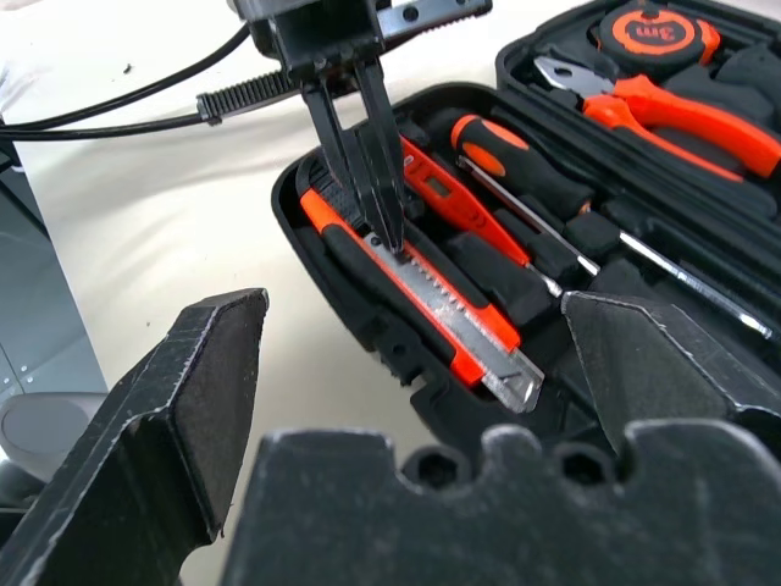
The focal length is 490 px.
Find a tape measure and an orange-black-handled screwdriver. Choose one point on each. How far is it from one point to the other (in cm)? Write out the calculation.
Tape measure: pixel (654, 42), depth ~ 26.8 cm
Orange-black-handled screwdriver: pixel (500, 151), depth ~ 23.7 cm
Gap across the image ~ 11.7 cm
Depth gap = 26.8 - 23.7 = 3.1 cm
Total distance = sqrt(gap across the image**2 + depth gap**2) = sqrt(11.7**2 + 3.1**2) = 12.1 cm
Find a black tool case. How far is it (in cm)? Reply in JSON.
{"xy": [696, 219], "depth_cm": 19.7}
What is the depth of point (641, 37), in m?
0.271
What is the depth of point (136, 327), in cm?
23.4
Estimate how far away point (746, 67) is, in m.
0.246
